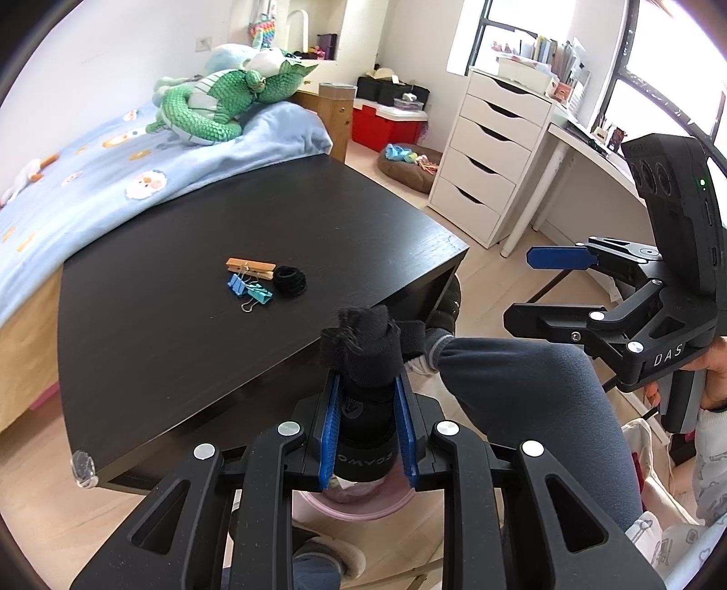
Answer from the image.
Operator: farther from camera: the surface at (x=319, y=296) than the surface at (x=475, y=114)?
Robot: no
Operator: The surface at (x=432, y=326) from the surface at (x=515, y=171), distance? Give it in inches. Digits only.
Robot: 27.1
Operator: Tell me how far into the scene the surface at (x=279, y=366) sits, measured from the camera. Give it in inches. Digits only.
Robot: 9.8
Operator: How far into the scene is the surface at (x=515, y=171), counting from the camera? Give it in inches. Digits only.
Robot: 32.4
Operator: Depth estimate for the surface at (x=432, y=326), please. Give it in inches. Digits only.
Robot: 25.0
